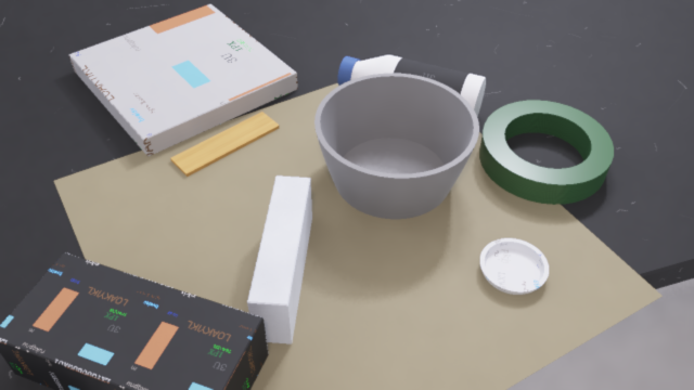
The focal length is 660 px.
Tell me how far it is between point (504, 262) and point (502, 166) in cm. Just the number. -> 9.1
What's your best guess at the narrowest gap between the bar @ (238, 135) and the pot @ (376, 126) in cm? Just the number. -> 6.8
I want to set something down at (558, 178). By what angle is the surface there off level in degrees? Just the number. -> 1
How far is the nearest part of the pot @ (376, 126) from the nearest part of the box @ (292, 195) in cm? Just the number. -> 2.2
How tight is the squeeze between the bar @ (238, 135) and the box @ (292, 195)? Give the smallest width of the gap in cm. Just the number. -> 9.2
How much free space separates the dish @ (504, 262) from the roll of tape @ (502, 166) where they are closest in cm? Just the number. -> 5.5
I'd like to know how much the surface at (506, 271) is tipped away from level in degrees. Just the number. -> 0
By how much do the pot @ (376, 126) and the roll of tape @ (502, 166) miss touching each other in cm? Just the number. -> 2.3
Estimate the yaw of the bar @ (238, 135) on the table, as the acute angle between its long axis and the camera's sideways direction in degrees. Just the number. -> 41
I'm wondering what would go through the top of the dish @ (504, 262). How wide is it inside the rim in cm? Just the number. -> 4.6
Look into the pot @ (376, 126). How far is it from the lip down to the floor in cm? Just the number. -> 6.0
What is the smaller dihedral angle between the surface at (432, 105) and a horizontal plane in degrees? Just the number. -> 77
